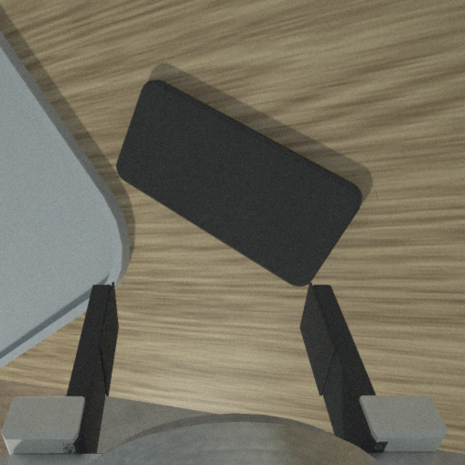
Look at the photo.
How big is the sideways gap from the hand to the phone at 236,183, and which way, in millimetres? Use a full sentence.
I need to move sideways to line up with the phone at 236,183, and the move is 25 mm to the right.

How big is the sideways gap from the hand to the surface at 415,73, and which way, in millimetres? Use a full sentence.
I need to move sideways to line up with the surface at 415,73, and the move is 108 mm to the right.

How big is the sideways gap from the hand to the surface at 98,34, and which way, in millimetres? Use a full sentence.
I need to move sideways to line up with the surface at 98,34, and the move is 63 mm to the left.

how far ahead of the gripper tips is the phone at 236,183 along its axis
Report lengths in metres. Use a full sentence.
The axial distance from the jaws to the phone at 236,183 is 0.138 m.

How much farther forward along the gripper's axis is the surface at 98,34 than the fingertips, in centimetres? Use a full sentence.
The fingertips would come level with the surface at 98,34 after a forward move of 21.2 cm.

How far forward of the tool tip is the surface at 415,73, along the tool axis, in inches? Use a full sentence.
For the fingertips to be even with the surface at 415,73, the arm must advance 4.9 in.

